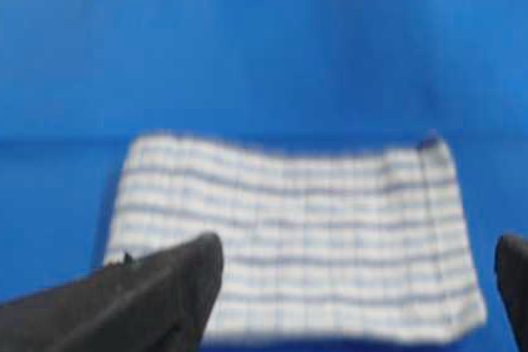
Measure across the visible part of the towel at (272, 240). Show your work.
Actual size ≈ 18.4 cm
Endpoints: (109, 238), (468, 243)
Size in pixels = √((468 - 109)² + (243 - 238)²) = 359 px
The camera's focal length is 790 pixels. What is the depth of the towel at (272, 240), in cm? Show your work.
Depth = focal length × actual size / size in pixels = 790 × 18.4 / 359 = 40.5 cm
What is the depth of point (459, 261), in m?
0.41
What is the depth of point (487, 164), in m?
0.48
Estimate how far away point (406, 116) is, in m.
0.51
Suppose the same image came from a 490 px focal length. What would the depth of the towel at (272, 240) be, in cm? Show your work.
Depth = focal length × actual size / size in pixels = 490 × 18.4 / 359 = 25.1 cm
